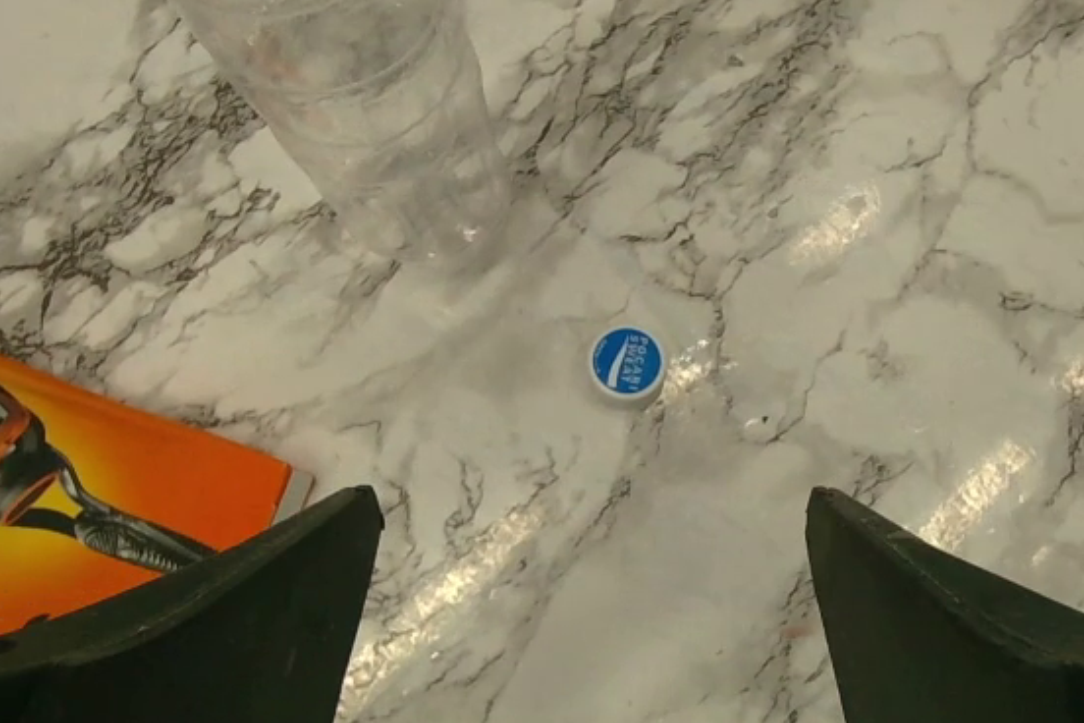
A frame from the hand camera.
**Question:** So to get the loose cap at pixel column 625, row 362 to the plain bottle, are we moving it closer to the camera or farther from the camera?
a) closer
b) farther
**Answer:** a) closer

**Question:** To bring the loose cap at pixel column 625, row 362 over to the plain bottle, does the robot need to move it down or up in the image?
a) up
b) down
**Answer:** a) up

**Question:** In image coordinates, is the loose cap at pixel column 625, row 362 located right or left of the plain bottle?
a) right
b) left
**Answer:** a) right

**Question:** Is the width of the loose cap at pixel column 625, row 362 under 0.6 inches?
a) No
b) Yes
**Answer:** a) No

